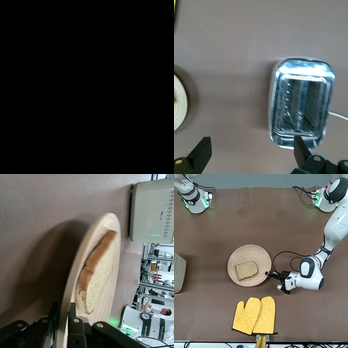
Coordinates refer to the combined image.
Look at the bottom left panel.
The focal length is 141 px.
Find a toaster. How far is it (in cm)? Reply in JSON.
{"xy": [154, 210], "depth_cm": 53.7}
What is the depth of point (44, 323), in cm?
11.5
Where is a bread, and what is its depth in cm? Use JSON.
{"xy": [98, 272], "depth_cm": 21.5}
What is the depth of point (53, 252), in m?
0.205
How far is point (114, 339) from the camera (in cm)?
9.4
